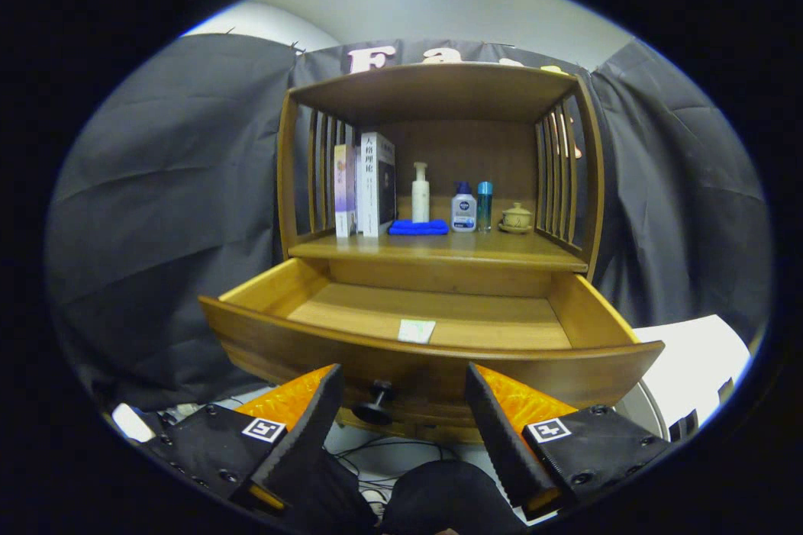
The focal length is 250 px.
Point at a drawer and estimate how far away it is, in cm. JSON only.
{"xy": [314, 314], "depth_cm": 42.6}
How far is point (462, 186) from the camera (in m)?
0.567
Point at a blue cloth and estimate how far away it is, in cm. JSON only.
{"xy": [402, 227], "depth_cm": 56.5}
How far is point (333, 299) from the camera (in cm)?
48.3
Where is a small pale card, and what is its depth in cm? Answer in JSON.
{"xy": [416, 330], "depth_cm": 38.2}
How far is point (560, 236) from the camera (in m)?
0.465
